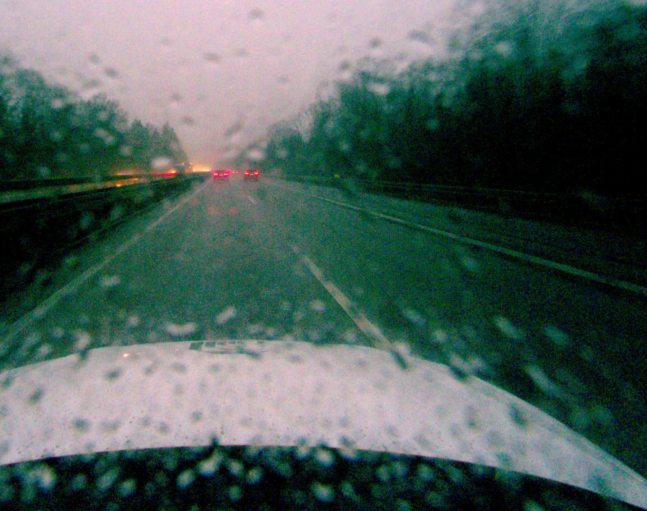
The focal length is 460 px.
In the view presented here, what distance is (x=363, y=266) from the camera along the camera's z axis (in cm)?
767

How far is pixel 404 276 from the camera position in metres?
6.83

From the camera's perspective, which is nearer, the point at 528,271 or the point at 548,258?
the point at 528,271

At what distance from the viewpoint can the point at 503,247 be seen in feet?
32.4

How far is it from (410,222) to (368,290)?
809cm

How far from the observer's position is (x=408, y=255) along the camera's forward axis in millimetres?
8566

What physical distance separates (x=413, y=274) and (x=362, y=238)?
332cm

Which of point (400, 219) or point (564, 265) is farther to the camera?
point (400, 219)

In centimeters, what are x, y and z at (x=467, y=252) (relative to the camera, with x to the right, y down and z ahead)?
(245, -11, 905)

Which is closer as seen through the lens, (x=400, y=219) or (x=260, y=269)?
(x=260, y=269)

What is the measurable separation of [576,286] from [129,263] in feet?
20.5

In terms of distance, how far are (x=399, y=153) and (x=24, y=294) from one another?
128 ft

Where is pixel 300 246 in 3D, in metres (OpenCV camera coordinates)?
(-0.46, -0.16, 9.05)

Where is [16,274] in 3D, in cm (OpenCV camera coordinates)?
(-444, 36, 613)

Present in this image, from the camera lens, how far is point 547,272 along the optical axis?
7.71 m

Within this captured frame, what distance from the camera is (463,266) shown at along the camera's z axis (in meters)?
7.77

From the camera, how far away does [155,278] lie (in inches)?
246

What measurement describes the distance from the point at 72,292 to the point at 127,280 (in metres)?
0.79

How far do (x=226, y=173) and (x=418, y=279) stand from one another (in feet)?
163

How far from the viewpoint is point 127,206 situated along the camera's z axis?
15.7m

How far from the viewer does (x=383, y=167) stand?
41.9 m

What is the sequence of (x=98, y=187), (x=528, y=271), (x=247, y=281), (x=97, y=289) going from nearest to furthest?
(x=97, y=289) < (x=247, y=281) < (x=528, y=271) < (x=98, y=187)

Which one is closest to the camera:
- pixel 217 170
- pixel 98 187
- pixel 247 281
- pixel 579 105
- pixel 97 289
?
pixel 97 289
